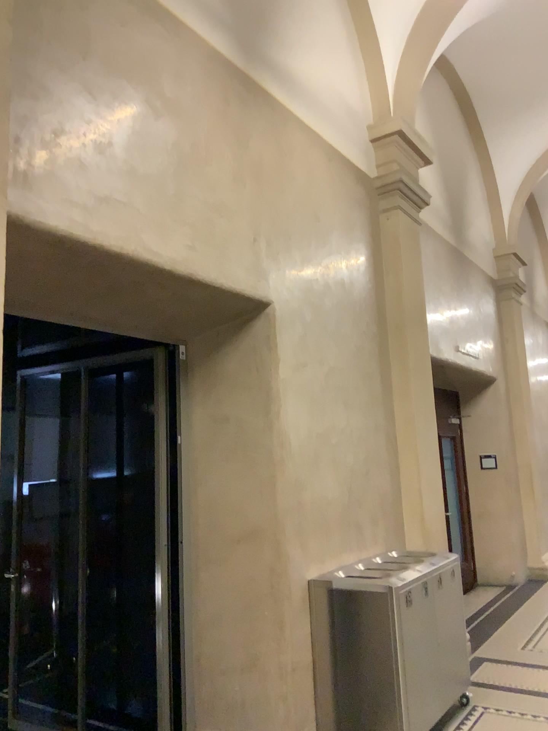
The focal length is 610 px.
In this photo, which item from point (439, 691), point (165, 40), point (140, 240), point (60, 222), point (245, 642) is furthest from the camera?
point (439, 691)

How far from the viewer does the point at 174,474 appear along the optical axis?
3.85 m

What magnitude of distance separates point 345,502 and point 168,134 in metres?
2.68

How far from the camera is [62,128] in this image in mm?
2621

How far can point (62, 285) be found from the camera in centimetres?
288

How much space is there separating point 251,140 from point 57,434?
8.62 feet

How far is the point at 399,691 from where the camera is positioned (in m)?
3.41

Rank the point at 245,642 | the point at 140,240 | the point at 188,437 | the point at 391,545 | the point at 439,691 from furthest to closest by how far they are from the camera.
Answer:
1. the point at 391,545
2. the point at 439,691
3. the point at 188,437
4. the point at 245,642
5. the point at 140,240

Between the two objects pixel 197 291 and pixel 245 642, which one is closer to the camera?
pixel 197 291

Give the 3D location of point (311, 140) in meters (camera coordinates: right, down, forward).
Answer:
(0.30, -1.67, 4.67)

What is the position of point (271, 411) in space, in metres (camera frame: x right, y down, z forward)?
(-0.01, 0.33, 3.76)

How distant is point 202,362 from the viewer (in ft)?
12.9

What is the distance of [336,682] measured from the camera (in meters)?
3.72

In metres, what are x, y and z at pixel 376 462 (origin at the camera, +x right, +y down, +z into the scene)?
(0.82, 0.83, 4.80)

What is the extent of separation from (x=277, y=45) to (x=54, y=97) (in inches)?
93.0

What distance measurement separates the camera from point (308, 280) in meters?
4.30

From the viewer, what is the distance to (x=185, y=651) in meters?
3.68

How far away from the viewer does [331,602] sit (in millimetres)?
3824

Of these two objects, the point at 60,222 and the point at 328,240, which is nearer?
the point at 60,222

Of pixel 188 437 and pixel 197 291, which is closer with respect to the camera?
pixel 197 291

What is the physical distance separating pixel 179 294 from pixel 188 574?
174cm

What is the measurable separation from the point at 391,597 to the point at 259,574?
0.77 m

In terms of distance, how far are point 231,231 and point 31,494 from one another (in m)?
2.52
